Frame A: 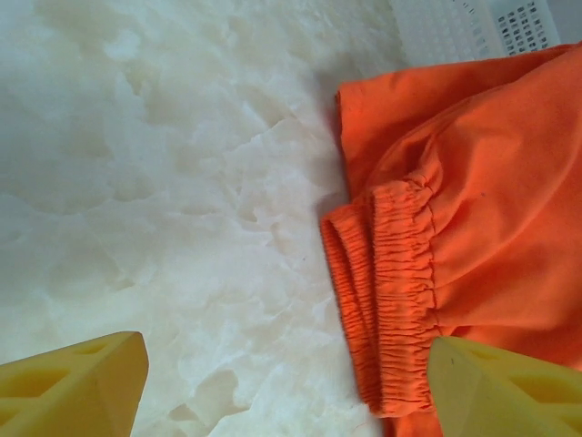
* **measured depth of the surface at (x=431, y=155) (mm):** 250
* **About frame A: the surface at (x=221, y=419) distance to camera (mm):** 189
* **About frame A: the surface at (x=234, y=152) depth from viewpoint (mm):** 236
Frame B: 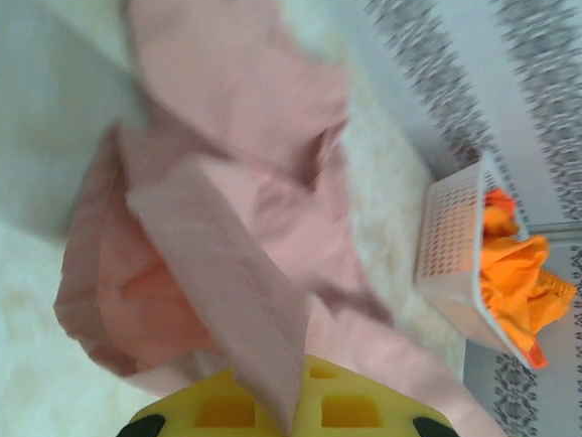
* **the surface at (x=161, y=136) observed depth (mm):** 287
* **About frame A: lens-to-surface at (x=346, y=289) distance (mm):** 258
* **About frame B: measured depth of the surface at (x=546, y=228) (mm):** 824
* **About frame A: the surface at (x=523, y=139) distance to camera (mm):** 241
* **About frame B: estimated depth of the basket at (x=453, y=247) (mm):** 573
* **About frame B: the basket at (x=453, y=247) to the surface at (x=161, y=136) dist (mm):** 447
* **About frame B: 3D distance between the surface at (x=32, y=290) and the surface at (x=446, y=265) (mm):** 508
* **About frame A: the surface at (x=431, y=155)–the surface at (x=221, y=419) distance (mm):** 213
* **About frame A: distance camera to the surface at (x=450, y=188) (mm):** 244
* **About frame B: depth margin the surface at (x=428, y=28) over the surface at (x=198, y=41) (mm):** 216
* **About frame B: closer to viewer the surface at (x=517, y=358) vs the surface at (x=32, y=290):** surface at (x=32, y=290)
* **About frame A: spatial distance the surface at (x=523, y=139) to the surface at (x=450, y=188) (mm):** 60
